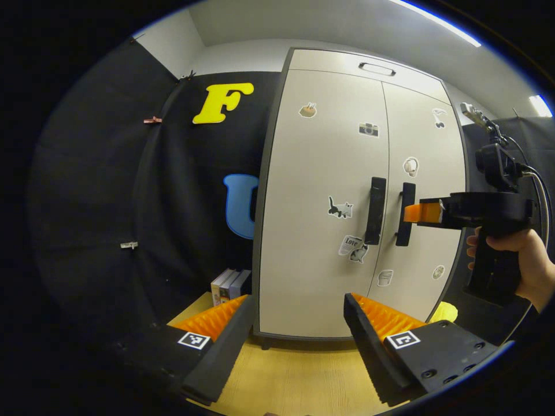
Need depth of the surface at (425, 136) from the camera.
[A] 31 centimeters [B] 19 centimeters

A

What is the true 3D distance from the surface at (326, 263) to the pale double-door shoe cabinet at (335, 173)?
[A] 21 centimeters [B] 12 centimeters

A

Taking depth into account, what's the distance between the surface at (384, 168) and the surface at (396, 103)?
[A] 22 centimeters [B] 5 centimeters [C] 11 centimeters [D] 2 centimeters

A

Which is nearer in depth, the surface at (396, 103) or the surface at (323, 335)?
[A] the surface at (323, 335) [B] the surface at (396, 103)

B

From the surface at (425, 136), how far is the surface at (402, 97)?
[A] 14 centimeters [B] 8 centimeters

A

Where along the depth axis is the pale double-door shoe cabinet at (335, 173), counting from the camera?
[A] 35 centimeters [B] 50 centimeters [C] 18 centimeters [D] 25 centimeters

A

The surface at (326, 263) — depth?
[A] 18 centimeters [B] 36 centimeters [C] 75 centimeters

B

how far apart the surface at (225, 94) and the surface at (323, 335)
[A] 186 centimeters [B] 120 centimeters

B

